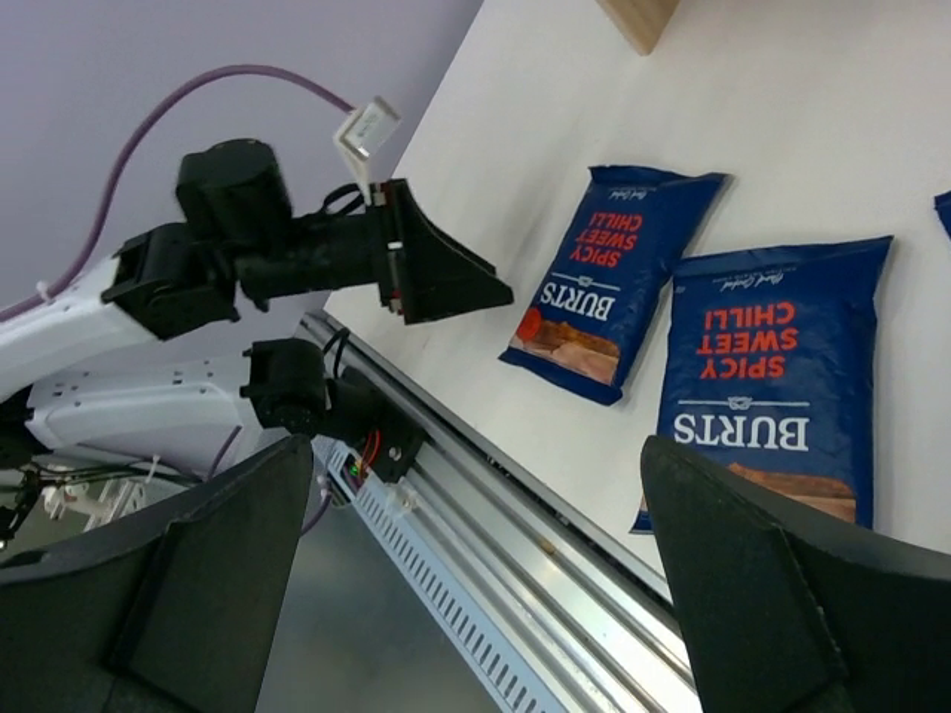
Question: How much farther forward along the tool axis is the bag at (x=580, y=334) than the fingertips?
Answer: 0.230 m.

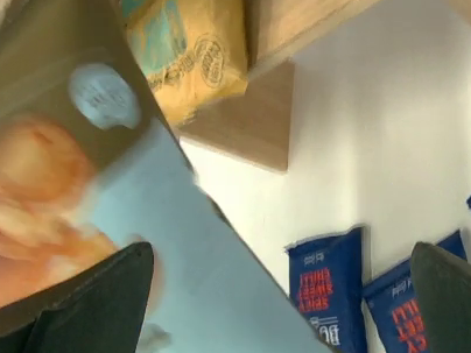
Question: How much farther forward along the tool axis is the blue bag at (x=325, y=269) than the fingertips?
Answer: 0.207 m.

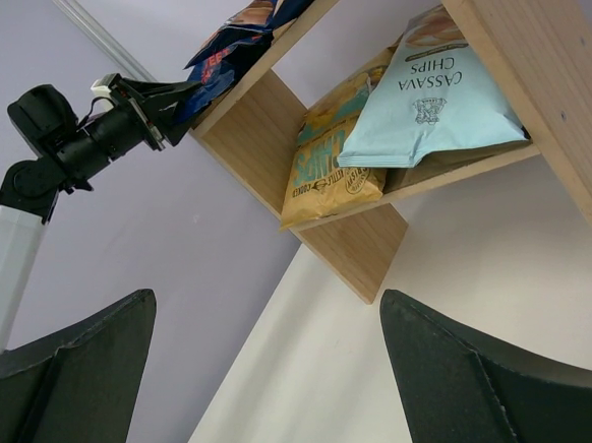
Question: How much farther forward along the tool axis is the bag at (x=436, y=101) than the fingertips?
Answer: 0.281 m.

